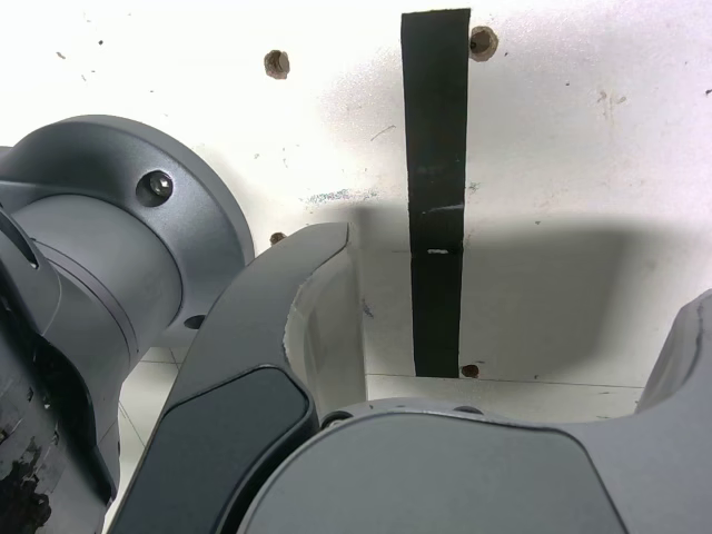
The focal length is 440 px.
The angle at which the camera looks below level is 56°.
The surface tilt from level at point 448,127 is 1°.
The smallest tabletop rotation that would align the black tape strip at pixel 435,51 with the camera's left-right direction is 84°.
